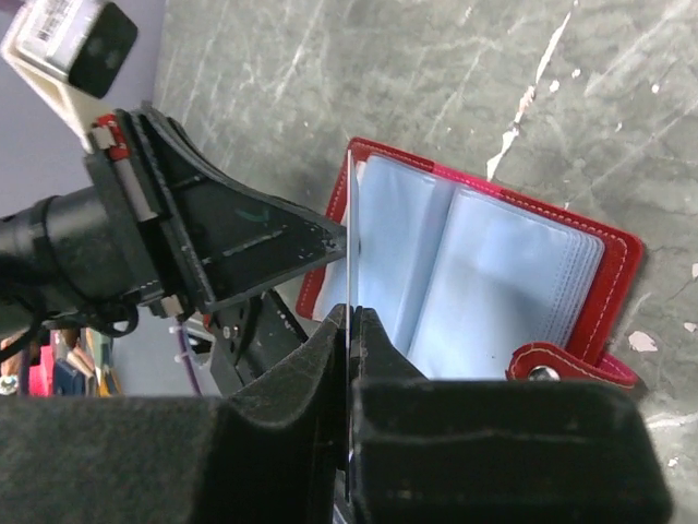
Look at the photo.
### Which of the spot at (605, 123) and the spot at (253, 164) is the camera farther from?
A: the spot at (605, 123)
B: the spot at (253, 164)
B: the spot at (253, 164)

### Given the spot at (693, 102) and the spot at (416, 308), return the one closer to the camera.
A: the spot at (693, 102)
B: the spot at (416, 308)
A: the spot at (693, 102)

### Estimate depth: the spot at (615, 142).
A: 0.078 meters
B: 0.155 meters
B: 0.155 meters

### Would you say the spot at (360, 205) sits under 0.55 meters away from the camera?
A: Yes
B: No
A: Yes

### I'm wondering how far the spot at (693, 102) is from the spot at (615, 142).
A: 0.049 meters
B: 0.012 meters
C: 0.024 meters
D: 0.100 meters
C: 0.024 meters

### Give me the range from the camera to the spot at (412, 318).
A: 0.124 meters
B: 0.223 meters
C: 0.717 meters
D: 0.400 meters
B: 0.223 meters

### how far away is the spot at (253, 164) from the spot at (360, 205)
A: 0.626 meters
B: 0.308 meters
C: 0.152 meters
C: 0.152 meters

